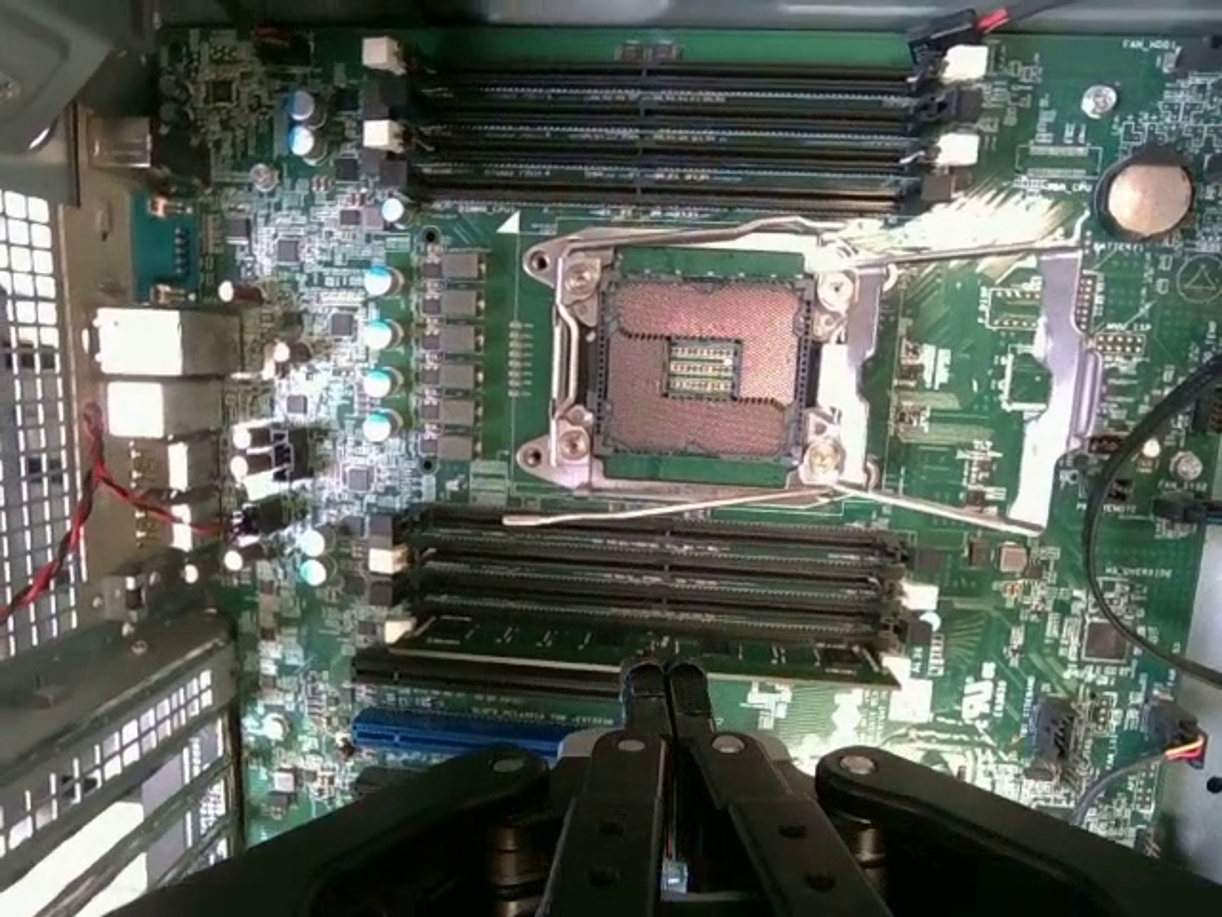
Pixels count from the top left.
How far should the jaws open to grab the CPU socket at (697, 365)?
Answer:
Around 59 millimeters
